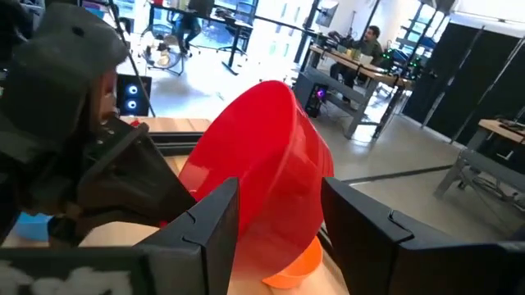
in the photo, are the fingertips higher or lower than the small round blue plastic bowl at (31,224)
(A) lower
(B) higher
(B)
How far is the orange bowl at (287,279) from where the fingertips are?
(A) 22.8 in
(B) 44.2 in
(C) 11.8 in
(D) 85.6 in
(C)
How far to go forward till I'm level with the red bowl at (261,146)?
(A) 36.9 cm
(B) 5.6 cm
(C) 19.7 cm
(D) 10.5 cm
(D)
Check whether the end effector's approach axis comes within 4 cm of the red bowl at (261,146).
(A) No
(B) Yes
(B)
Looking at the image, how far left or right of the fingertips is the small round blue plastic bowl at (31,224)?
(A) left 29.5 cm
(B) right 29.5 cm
(A)
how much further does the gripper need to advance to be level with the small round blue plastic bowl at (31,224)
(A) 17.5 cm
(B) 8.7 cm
(A)
